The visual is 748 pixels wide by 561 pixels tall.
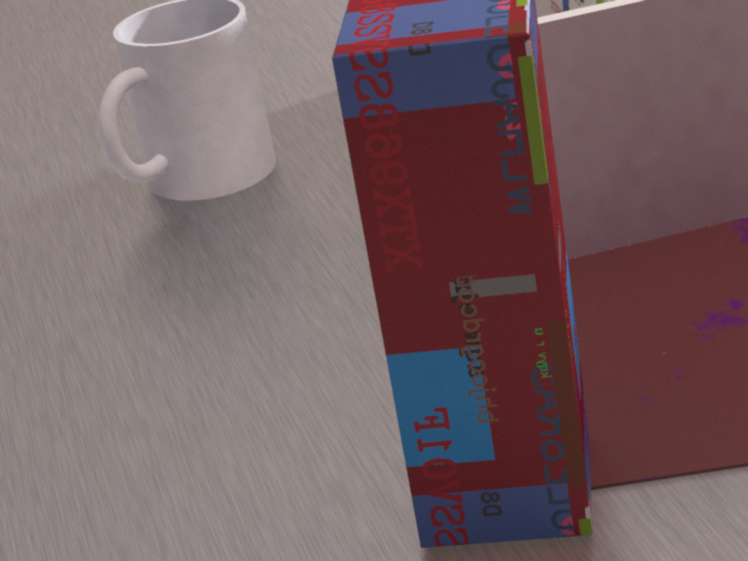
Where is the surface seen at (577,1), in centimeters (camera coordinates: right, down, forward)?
(11.5, -15.8, 102.2)

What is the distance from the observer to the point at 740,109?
2.780 ft

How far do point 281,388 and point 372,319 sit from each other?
0.217 feet

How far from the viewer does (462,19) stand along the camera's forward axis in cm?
59.8

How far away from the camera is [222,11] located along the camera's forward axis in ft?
3.328

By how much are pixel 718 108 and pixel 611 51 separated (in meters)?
0.063

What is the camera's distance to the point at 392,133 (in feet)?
1.963

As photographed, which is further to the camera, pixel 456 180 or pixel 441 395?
pixel 441 395

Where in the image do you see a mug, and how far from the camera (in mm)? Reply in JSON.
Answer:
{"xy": [189, 101], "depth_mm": 971}

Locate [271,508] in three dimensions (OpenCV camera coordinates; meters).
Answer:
(-0.041, 0.091, 0.721)

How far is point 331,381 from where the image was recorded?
31.55 inches

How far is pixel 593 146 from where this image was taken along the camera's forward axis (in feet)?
2.758

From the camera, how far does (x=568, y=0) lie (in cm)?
104.0

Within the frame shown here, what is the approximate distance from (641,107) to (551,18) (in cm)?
6.3

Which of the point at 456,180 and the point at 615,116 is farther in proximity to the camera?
the point at 615,116

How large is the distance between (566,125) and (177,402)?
0.716 feet

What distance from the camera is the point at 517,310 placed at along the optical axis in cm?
62.6

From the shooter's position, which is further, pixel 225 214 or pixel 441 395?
pixel 225 214
